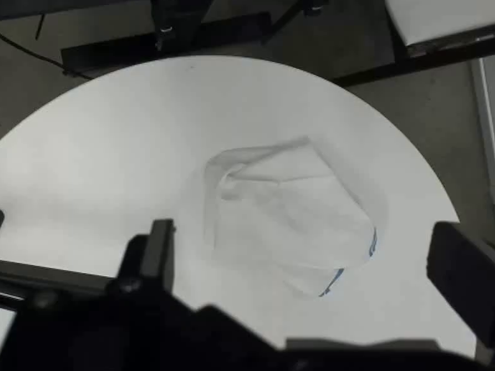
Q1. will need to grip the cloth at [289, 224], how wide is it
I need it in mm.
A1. Roughly 217mm

